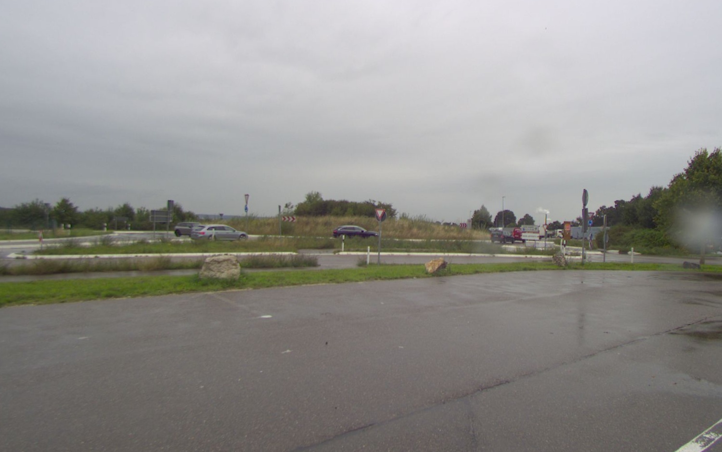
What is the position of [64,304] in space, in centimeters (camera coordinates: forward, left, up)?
(792, 467, -120)

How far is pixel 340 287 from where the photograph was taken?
33.4 feet

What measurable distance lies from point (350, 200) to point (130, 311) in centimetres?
6375

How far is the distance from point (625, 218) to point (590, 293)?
56.8 m

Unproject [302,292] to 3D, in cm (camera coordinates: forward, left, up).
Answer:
(947, 115, -125)

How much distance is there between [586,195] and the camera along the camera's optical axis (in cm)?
1768

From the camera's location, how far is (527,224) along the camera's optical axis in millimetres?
45801

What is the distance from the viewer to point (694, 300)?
9.61 meters

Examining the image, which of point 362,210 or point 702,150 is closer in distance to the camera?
point 702,150

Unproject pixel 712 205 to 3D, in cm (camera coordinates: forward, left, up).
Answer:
(2096, -1617, 93)

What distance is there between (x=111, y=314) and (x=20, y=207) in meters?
93.4

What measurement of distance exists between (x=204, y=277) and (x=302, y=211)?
2335 inches

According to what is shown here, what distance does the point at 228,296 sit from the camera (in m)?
8.94

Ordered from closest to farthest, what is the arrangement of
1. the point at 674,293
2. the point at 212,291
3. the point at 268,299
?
the point at 268,299 → the point at 212,291 → the point at 674,293

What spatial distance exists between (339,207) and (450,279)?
54990 mm

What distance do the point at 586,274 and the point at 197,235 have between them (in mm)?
27540

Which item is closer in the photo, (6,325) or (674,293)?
(6,325)

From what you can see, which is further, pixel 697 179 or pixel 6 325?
pixel 697 179

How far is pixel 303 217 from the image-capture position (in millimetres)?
63433

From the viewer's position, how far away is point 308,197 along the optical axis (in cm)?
7667

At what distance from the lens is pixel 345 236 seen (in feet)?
132

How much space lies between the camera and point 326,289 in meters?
10.0

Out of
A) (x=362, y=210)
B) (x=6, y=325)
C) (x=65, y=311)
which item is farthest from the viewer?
(x=362, y=210)
